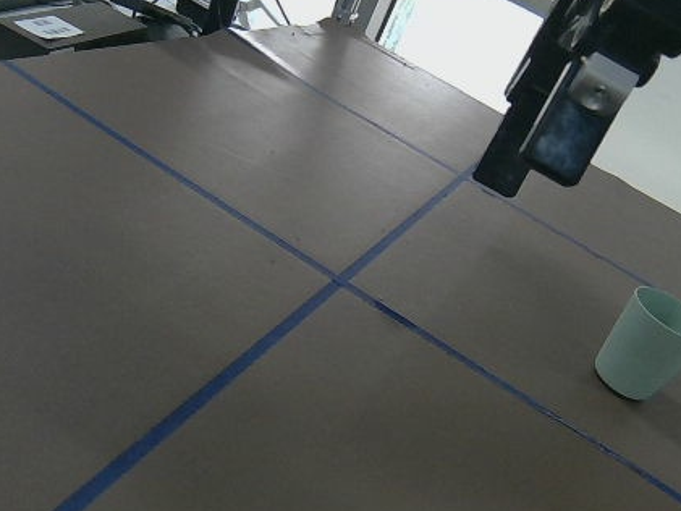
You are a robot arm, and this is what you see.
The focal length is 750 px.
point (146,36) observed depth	1048 millimeters
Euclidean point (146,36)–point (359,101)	308 millimeters
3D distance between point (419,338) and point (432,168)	393 millimeters
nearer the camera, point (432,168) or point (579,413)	Point (579,413)
